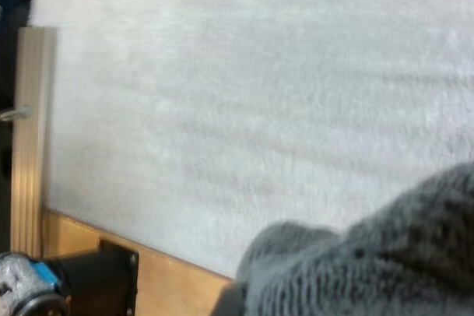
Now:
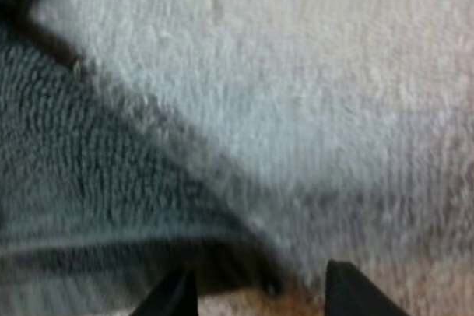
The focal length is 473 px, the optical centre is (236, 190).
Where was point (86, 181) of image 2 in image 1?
out of view
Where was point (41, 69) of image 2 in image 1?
out of view
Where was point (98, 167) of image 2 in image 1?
out of view
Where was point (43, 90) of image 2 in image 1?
out of view
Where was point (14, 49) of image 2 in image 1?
out of view
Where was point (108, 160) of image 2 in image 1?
out of view
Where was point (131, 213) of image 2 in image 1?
out of view
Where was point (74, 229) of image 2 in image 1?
out of view
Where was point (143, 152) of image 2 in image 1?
out of view
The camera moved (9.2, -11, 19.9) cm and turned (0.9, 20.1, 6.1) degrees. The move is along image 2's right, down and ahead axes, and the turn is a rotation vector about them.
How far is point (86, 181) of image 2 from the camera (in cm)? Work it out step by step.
Same point in image 1: out of view, so can't triangulate
Depth by eye: about 13.2 cm
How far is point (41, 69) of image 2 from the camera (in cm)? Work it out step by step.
Same point in image 1: out of view, so can't triangulate
Depth by eye: about 13.2 cm
